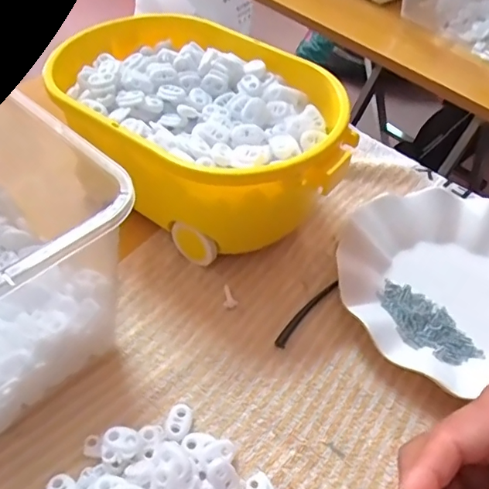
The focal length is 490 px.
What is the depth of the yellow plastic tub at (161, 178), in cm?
40.9
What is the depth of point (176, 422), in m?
0.299
